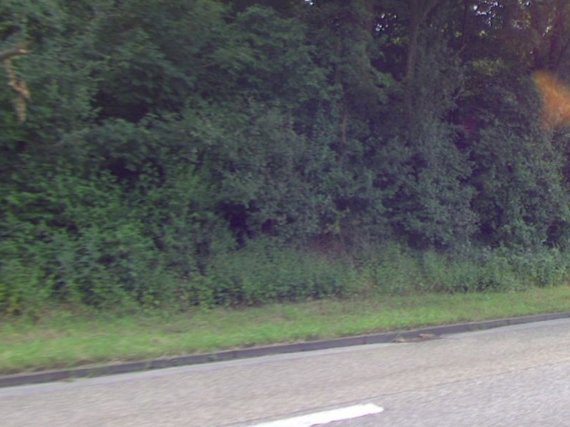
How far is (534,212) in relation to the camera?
59.2 feet

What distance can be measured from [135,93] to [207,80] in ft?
6.42

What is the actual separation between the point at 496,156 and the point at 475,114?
143 cm

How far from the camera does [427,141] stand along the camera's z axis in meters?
15.9

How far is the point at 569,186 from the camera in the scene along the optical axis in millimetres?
20445

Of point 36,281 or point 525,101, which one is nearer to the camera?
point 36,281

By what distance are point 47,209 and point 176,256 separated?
205 centimetres

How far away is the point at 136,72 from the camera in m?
12.6

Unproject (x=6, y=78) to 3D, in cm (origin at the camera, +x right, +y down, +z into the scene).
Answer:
(-372, -176, 1047)

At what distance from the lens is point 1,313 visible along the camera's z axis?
10177 mm

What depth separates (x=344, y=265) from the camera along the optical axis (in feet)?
46.7

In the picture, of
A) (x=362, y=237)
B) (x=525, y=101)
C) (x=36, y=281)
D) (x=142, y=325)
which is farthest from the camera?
(x=525, y=101)

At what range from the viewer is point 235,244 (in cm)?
1359

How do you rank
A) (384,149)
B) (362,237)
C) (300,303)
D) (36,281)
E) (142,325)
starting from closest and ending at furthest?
(142,325) < (36,281) < (300,303) < (362,237) < (384,149)

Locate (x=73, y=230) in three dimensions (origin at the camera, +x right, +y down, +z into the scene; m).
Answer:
(-3.14, 0.24, 11.47)

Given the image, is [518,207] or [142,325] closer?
[142,325]

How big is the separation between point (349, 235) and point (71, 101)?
6358 mm

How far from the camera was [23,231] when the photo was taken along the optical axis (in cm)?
1086

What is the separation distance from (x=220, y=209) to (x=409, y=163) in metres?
5.11

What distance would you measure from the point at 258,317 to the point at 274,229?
133 inches

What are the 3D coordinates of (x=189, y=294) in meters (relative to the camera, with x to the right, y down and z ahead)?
(-1.47, 1.24, 11.67)

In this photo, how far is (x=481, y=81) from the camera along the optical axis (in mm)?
24204

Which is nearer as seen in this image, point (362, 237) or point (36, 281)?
point (36, 281)
